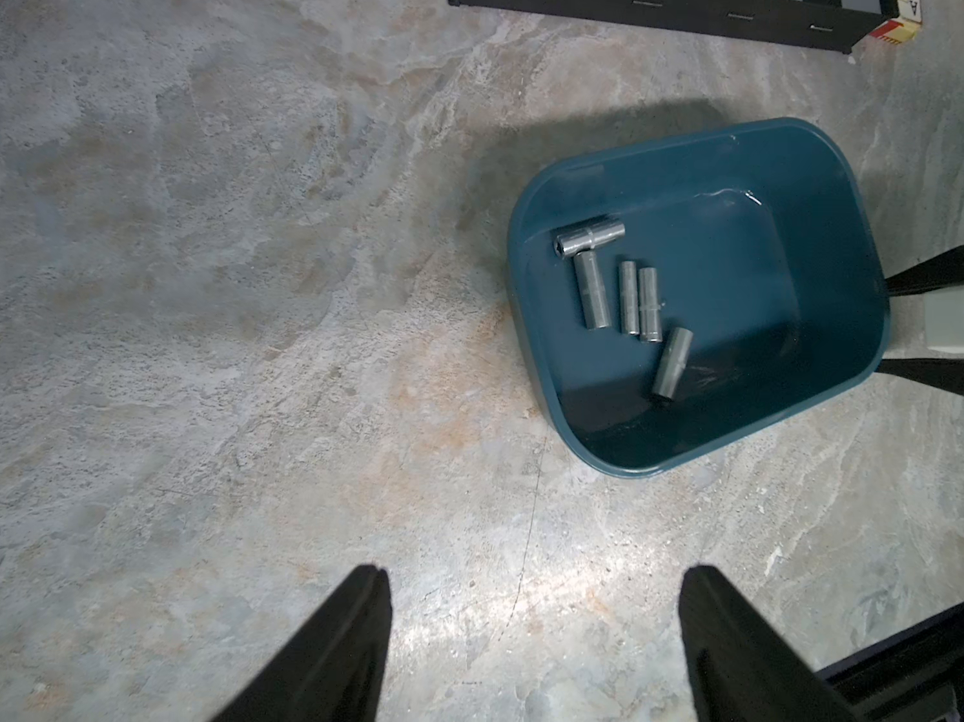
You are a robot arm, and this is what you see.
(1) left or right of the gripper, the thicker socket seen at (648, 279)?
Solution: right
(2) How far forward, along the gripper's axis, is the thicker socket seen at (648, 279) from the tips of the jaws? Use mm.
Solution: 221
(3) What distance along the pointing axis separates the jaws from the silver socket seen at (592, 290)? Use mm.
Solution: 206
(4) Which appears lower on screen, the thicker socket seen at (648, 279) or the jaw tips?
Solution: the jaw tips
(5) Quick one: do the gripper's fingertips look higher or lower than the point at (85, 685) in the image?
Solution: higher
